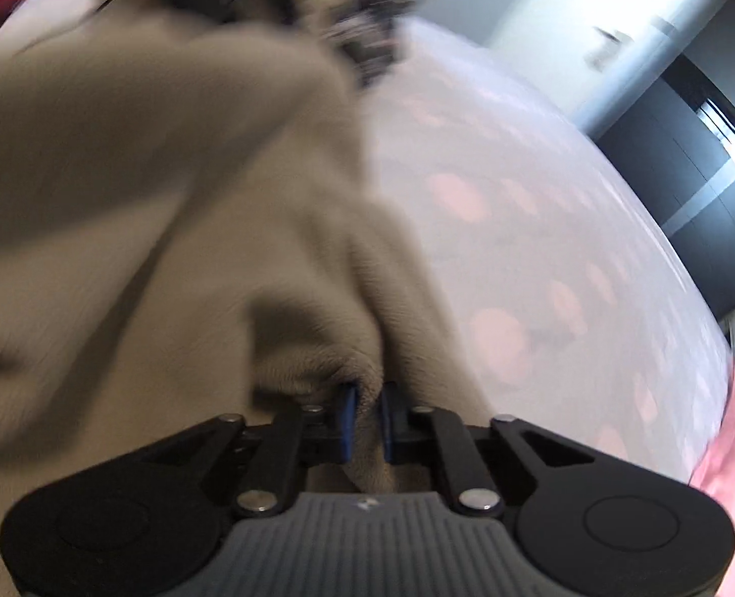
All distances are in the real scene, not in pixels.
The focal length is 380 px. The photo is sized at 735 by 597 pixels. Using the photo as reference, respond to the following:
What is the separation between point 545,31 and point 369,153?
2.410 m

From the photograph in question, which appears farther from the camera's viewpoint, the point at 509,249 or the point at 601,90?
the point at 601,90

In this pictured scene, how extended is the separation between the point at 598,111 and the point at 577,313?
2.078 metres

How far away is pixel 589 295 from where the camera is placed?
47.9 centimetres

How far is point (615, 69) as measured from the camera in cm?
156.4

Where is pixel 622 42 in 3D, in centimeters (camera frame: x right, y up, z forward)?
(149.8, 151.8, 145.7)

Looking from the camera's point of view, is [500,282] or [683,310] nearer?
[500,282]

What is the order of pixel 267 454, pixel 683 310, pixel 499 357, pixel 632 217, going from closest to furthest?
pixel 267 454 < pixel 499 357 < pixel 683 310 < pixel 632 217

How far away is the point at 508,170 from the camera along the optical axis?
0.582 metres

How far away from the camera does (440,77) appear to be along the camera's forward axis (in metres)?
0.744

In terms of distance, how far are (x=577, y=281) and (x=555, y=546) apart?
51.7cm

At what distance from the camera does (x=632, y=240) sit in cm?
77.1

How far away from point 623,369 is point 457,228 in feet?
0.985

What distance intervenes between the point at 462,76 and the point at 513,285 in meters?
0.741

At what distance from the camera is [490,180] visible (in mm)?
520

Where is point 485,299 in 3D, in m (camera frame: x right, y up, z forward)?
(0.113, -0.001, 0.354)

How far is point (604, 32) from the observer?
59.64 inches

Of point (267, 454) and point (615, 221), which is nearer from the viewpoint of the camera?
point (267, 454)

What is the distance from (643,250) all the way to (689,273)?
1.345m

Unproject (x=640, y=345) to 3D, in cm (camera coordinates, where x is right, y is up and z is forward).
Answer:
(43.3, -7.4, 48.5)

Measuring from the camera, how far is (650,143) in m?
1.604

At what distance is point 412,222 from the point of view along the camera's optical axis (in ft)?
1.213

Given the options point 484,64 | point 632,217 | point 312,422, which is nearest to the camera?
point 312,422
